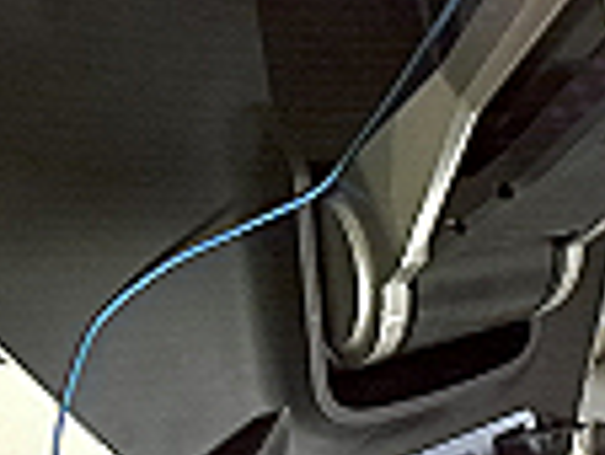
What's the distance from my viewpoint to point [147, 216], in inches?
12.2
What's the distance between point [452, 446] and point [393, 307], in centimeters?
18.0
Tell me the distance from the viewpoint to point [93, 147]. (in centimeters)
30.6
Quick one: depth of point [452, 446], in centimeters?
37.9
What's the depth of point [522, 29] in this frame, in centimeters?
17.8
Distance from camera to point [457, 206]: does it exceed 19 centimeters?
yes
